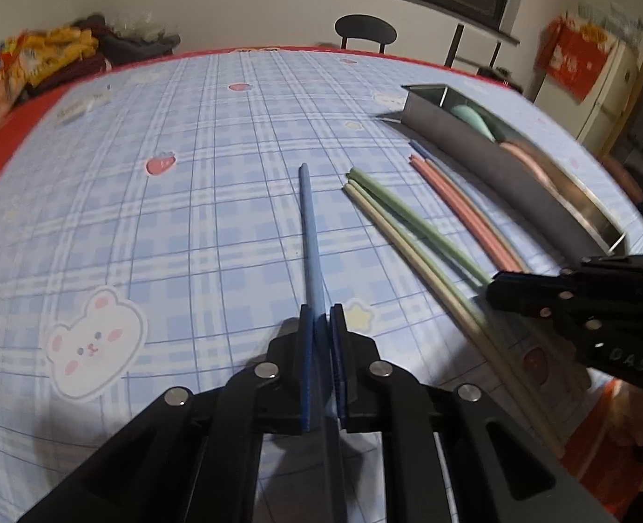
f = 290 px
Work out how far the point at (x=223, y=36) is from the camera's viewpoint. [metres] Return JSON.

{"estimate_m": 0.842}

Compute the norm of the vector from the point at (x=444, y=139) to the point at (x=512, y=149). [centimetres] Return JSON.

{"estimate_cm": 8.3}

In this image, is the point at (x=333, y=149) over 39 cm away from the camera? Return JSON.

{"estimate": false}

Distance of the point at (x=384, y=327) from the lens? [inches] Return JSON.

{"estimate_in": 5.3}

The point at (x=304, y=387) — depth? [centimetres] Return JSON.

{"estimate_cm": 7.8}

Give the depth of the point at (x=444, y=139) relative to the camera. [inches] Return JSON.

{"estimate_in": 9.4}

